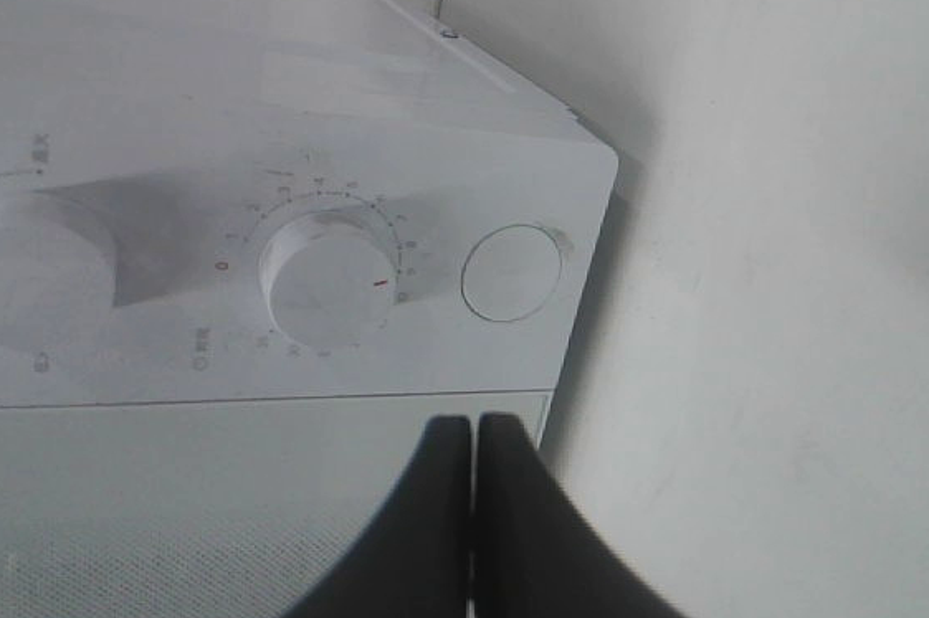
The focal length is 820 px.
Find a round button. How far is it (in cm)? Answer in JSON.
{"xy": [511, 273], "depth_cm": 26.9}
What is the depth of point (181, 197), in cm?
22.2
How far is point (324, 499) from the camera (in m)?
0.287
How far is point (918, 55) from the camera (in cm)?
18.3
